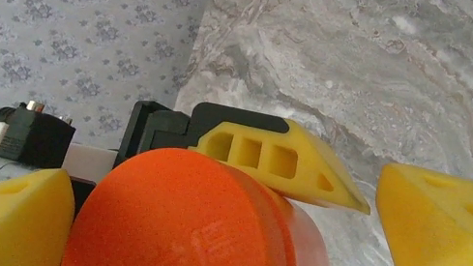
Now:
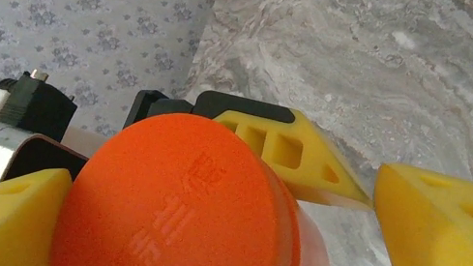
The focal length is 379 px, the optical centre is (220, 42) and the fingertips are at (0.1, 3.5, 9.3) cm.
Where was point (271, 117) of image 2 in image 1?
[266, 128]
